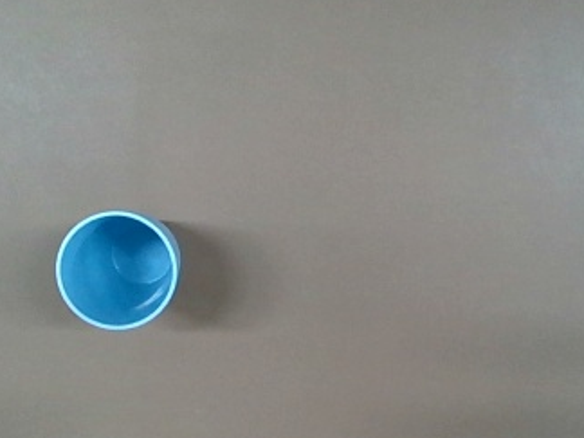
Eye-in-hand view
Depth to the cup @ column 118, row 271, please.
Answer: 551 mm.
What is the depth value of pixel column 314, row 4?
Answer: 547 mm.
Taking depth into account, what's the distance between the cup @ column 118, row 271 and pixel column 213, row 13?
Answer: 214 mm.
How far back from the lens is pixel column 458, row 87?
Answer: 551 mm.
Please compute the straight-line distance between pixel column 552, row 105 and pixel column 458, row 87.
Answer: 75 mm.
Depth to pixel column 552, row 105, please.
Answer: 552 mm.
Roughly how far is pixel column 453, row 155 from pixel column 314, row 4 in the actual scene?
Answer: 159 mm.
